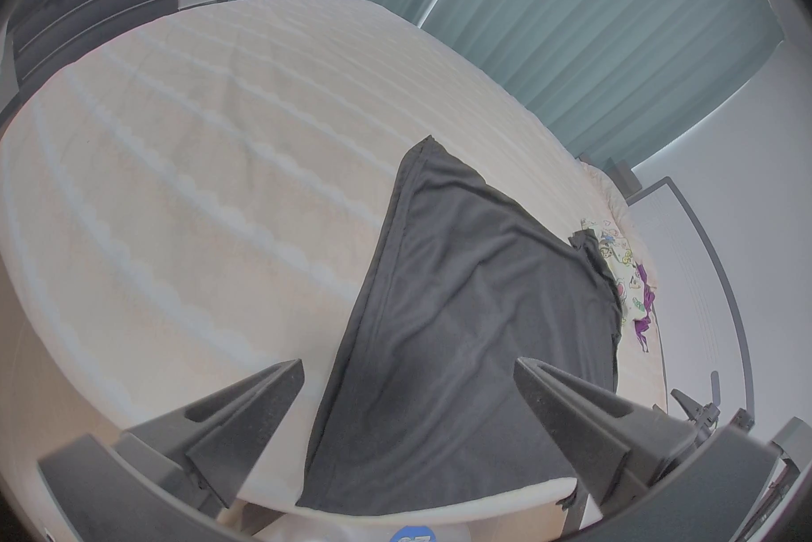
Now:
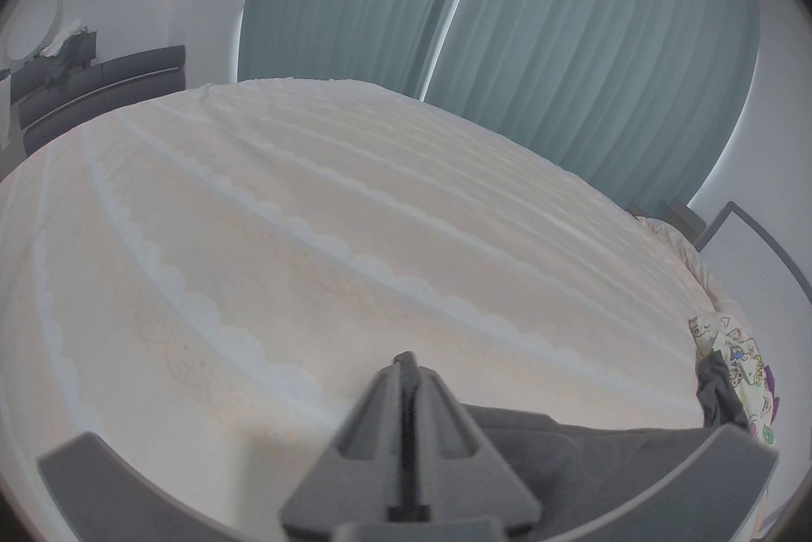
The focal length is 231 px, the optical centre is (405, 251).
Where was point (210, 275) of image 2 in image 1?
[371, 114]
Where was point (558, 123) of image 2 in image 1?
[534, 72]
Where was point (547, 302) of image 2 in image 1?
[481, 155]
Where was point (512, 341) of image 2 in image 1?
[465, 157]
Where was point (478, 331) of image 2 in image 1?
[454, 150]
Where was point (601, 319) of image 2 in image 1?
[507, 173]
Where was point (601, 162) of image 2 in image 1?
[564, 112]
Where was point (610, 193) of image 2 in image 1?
[566, 140]
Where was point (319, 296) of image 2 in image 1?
[408, 127]
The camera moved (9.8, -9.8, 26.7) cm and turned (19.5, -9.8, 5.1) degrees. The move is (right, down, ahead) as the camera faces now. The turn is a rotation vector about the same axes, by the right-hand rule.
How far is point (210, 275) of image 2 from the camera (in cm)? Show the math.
Same point in image 1: (371, 114)
Lens distortion: too large to triangulate
Estimated depth ≈ 9.9 cm
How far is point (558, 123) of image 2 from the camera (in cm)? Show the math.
Same point in image 1: (534, 72)
Lens distortion: too large to triangulate
Estimated depth ≈ 99.9 cm
